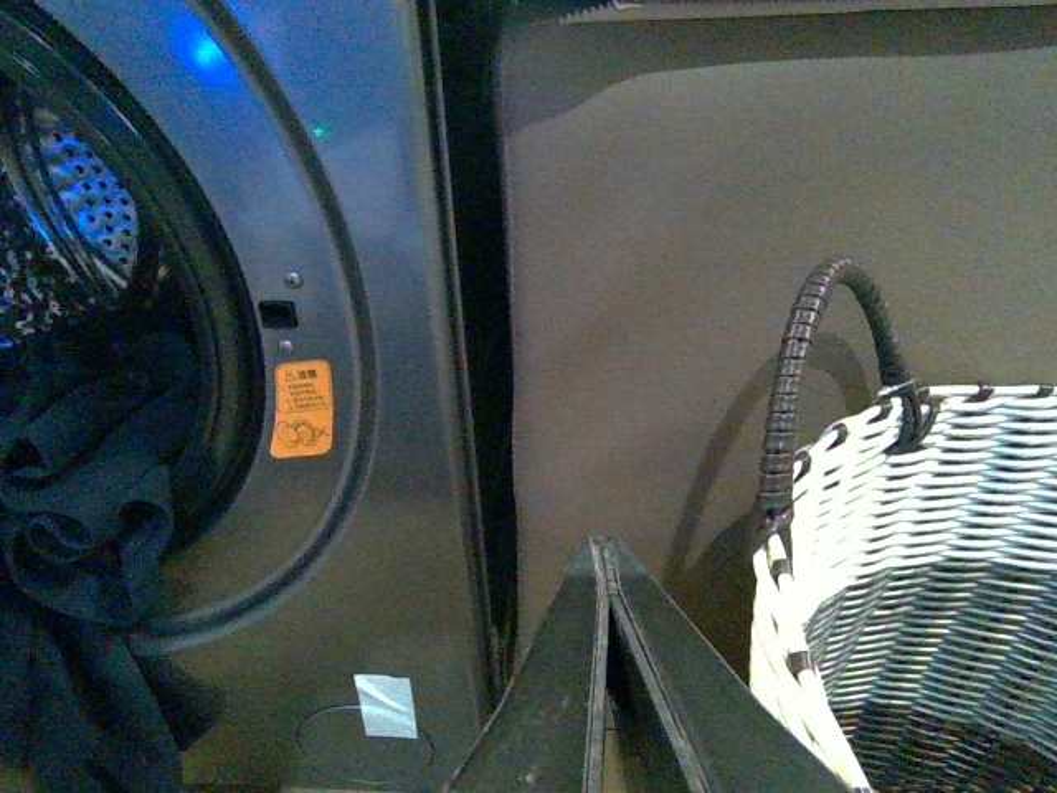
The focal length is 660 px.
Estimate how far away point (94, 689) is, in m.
0.467
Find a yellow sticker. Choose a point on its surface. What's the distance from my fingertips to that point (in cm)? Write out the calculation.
Where the fingertips would meet: pixel (581, 552), depth ≈ 10.0 cm
Yellow sticker: pixel (301, 408), depth ≈ 36.9 cm
Ahead = object depth − fingertip depth = 36.9 − 10.0 = 26.9 cm
Right of the fingertips ≈ -13.6 cm
Down from the fingertips ≈ -2.0 cm
Distance = √(ahead² + right² + down²) = √(26.9² + (-13.6)² + (-2.0)²) = 30.2 cm
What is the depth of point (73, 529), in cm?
37.7
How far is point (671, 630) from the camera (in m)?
0.077
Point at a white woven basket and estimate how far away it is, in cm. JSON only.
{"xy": [925, 564], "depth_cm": 39.9}
